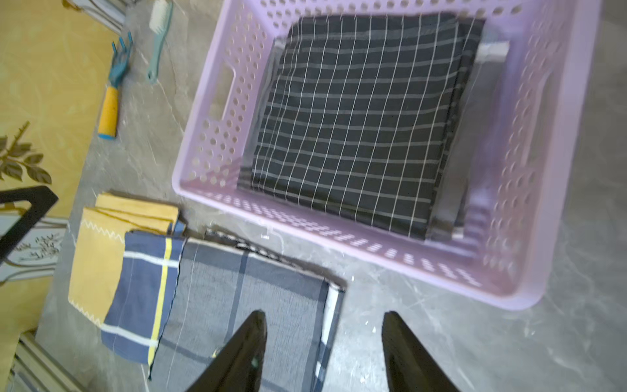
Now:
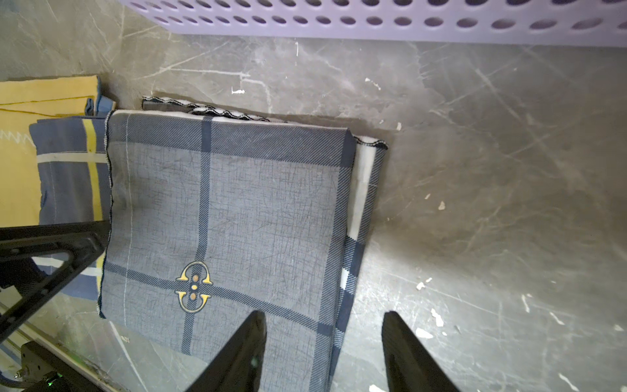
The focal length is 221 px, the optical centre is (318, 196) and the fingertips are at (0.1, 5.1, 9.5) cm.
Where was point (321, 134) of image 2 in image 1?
[309, 280]
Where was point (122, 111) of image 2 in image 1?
[194, 240]
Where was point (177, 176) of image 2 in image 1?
[221, 286]
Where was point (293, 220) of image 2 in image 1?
[289, 325]
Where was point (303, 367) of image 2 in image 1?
out of view
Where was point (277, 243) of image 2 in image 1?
[278, 339]
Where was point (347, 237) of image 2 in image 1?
[320, 342]
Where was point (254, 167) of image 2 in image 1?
[270, 289]
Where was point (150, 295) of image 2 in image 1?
[189, 366]
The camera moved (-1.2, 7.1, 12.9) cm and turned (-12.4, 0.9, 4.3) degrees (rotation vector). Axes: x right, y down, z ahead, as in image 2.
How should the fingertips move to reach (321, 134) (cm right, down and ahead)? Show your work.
Same point in image 1: (309, 280)
Lens distortion: small, but non-square pixels can throw off triangulation
Estimated depth ≈ 14.2 cm
Right of the camera ≈ 0.2 cm
Down from the camera ≈ -3.7 cm
Offset = (right, down, depth) − fingertips = (0.2, -3.7, 14.2) − (0.1, 5.1, 9.5) = (0.1, -8.8, 4.7) cm
Would closing now pinch that exact spot? no
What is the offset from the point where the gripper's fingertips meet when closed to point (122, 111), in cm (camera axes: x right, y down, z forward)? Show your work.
Same point in image 1: (194, 240)
Lens distortion: small, but non-square pixels can throw off triangulation
Estimated depth ≈ 19.0 cm
Right of the camera ≈ -17.0 cm
Down from the camera ≈ -6.9 cm
Offset = (right, down, depth) − fingertips = (-17.0, -6.9, 19.0) − (0.1, 5.1, 9.5) = (-17.1, -12.0, 9.5) cm
Would closing now pinch that exact spot? no
